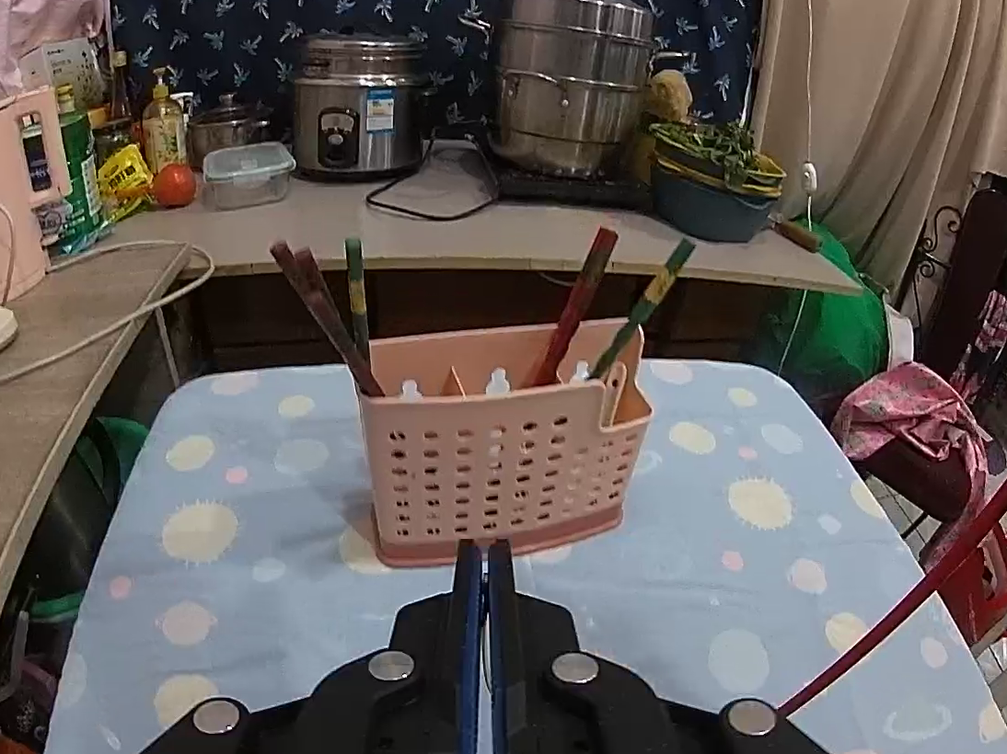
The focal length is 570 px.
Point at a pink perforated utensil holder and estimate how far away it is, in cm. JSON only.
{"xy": [537, 468], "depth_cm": 34.9}
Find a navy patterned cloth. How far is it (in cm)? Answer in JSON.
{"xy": [225, 11], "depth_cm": 88.9}
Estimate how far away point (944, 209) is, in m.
1.05
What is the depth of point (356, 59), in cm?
79.3
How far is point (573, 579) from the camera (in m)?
0.38
